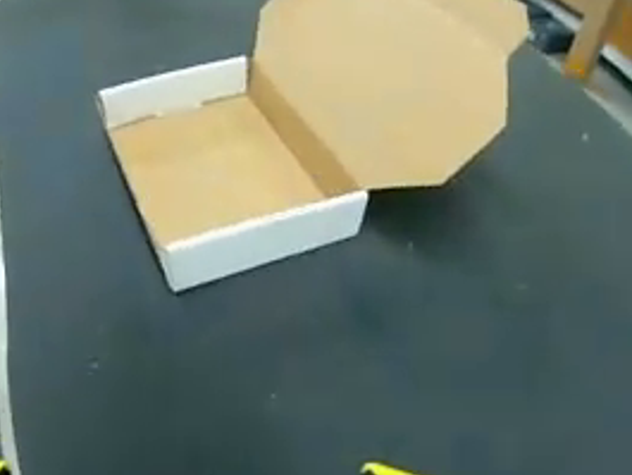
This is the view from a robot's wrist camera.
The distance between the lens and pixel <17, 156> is 0.39 m.
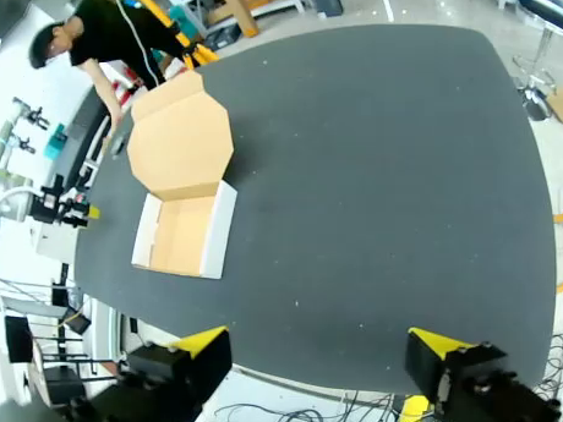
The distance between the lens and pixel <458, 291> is 0.23 m.
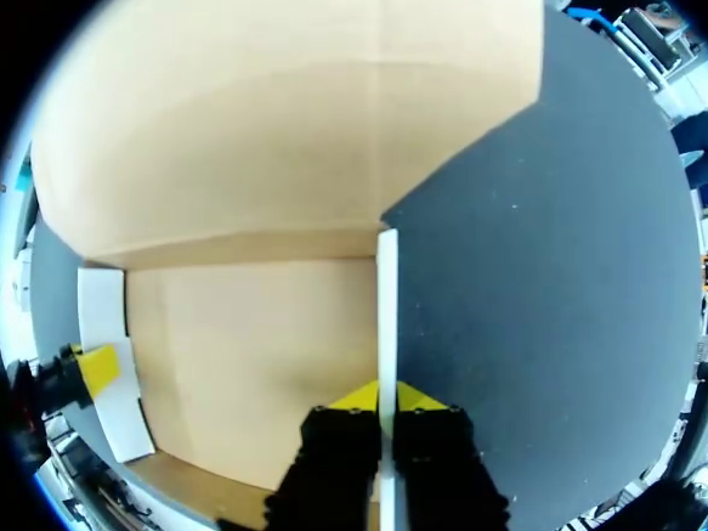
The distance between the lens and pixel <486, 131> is 0.11 m.
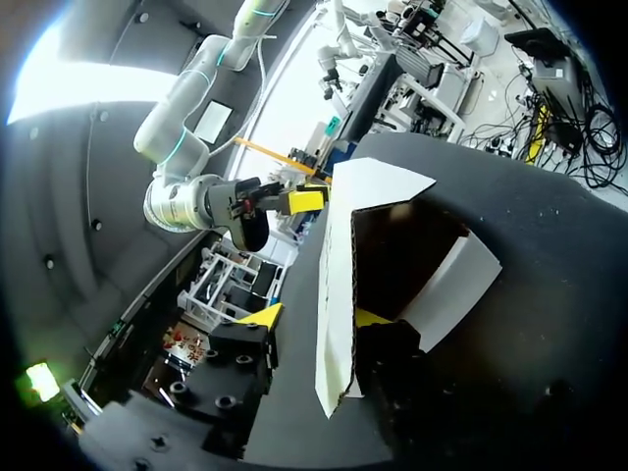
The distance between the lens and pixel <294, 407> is 0.21 m.
